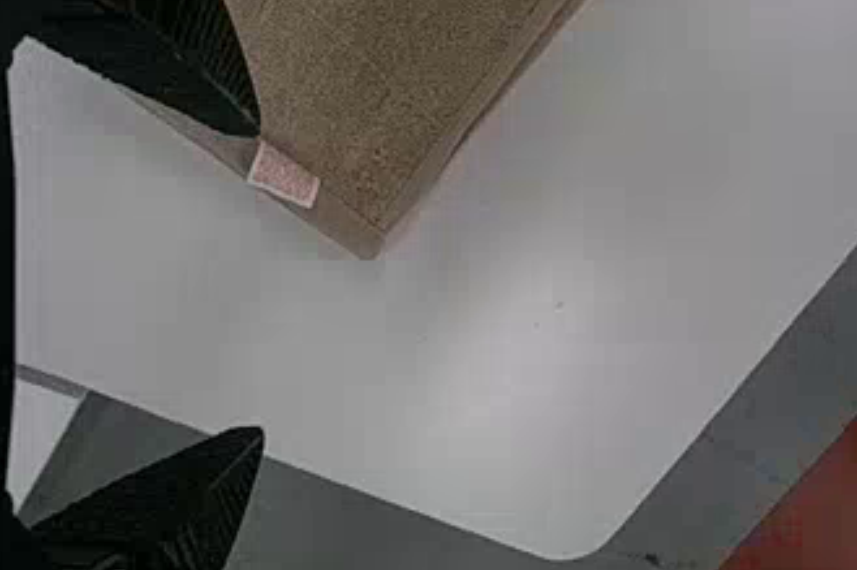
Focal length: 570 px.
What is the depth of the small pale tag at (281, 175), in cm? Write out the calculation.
Real span ≈ 2.7 cm
Opposite edges: (254, 161), (316, 194)
Span in pixels = √((316 − 254)² + (194 − 161)²) = 70 px
Depth = focal length × real span ÷ span in pixels = 570 × 2.7 ÷ 70 = 22.0 cm
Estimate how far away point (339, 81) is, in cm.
24.9
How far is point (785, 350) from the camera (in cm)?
155.3
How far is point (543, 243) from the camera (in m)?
0.31
